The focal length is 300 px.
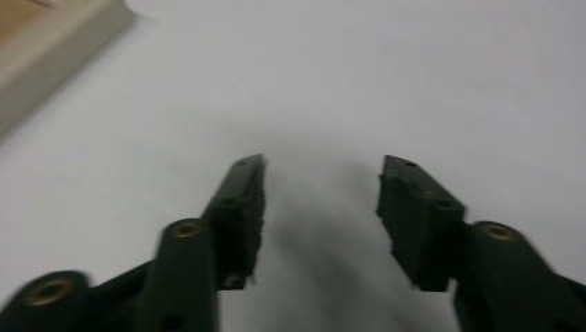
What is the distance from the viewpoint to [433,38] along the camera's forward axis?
0.570 feet

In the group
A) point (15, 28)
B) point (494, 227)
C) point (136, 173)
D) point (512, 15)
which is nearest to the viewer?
point (494, 227)

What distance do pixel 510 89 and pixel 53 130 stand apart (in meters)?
0.229

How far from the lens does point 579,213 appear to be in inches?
4.76

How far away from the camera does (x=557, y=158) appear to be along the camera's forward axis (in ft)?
0.438

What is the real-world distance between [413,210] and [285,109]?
8.9 cm

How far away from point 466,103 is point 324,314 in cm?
12.1

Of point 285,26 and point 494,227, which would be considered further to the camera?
point 285,26

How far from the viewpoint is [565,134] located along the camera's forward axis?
5.50 inches

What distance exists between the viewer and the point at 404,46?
17.0cm

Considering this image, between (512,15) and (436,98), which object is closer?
(436,98)

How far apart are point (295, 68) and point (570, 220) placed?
5.49 inches

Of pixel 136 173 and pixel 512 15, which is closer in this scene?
pixel 136 173

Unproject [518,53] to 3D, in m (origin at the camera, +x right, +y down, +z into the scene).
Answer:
(0.127, -0.063, 0.167)

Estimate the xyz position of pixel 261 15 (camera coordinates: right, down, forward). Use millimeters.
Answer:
(-19, -92, 185)

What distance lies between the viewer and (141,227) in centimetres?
12.0

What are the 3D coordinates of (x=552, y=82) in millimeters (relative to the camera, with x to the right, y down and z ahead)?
(136, -43, 156)

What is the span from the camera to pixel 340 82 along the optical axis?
0.516 ft

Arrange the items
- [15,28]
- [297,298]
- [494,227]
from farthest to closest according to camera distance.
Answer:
[15,28] > [297,298] > [494,227]

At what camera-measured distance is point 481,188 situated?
12.7 centimetres

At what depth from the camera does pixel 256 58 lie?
0.166 meters

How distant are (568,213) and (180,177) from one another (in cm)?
16.2

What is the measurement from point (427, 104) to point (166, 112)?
0.130 meters
